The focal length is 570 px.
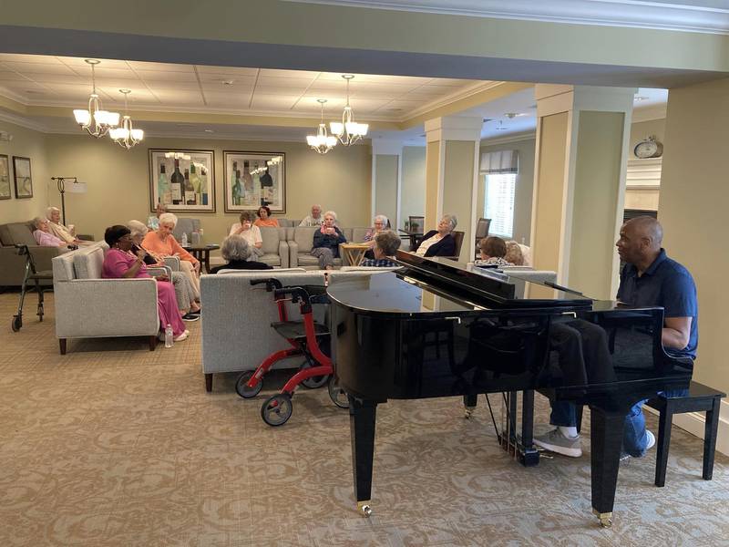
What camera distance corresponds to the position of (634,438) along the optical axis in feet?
9.90

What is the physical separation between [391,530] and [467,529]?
1.11 feet

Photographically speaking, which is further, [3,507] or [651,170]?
[651,170]

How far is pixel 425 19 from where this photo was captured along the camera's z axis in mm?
3000

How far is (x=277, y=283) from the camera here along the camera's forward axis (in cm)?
367

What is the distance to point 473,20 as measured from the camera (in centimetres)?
305

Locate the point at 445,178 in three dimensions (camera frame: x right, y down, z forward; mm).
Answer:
(1092, -1290, 7699)

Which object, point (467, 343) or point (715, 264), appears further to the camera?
point (715, 264)

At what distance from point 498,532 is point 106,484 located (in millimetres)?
1902

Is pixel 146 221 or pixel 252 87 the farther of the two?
pixel 146 221

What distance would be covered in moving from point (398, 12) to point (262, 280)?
1848 mm

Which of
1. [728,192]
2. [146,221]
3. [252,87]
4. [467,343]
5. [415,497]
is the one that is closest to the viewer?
[467,343]

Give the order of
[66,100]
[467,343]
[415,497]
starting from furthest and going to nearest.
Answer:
[66,100]
[415,497]
[467,343]

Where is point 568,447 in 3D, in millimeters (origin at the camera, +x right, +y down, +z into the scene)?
(1137, 969, 3174)

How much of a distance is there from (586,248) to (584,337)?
289 centimetres

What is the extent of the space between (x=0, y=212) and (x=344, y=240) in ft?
16.0

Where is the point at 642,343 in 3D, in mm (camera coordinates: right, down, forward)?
(1192, 298, 2434)

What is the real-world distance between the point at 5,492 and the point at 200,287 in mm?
1636

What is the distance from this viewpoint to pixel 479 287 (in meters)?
2.64

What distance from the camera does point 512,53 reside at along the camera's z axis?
312cm

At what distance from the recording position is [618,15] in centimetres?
317

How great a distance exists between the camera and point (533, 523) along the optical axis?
2.56 metres

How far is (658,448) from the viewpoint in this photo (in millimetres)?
2861
